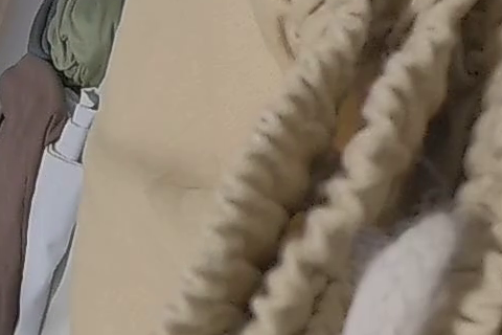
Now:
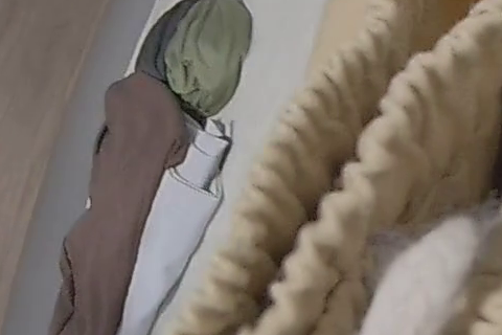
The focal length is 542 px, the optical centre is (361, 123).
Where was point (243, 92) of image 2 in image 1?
[117, 64]
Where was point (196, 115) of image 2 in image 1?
[75, 89]
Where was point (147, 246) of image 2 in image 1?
[33, 226]
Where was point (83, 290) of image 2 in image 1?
out of view
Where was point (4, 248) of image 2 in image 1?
out of view
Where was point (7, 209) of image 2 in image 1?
out of view
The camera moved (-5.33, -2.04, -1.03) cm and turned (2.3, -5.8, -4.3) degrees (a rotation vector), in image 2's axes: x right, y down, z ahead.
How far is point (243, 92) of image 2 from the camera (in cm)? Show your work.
Match in image 1: (117, 64)
Lens distortion: too large to triangulate
Depth ≈ 42.9 cm
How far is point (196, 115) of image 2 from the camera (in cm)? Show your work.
Match in image 1: (75, 89)
Lens distortion: too large to triangulate
Depth ≈ 49.8 cm
